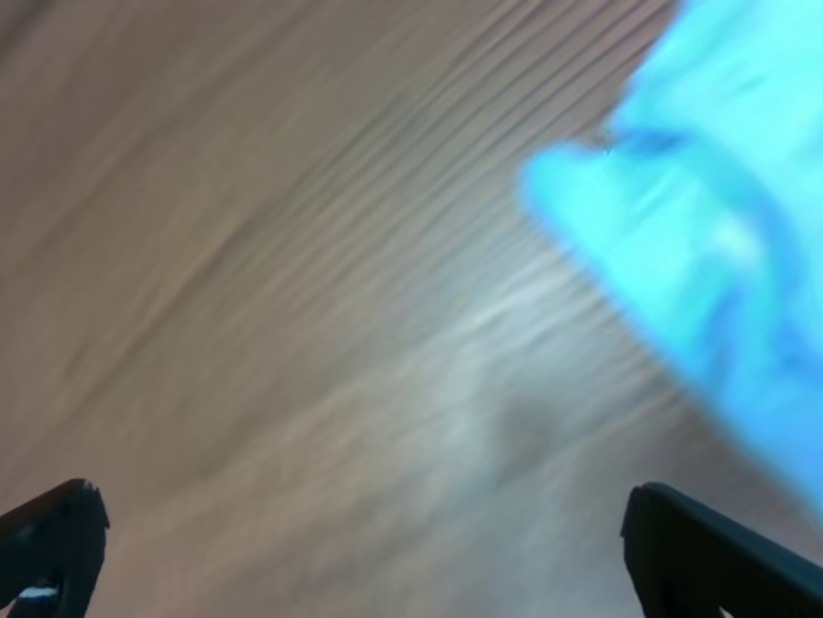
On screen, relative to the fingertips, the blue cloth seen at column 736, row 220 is higher.
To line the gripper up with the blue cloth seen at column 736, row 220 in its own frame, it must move 1 cm up.
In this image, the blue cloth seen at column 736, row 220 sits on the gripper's right.
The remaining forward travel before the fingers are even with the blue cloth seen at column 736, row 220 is 14 cm.
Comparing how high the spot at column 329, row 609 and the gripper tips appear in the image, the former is lower.
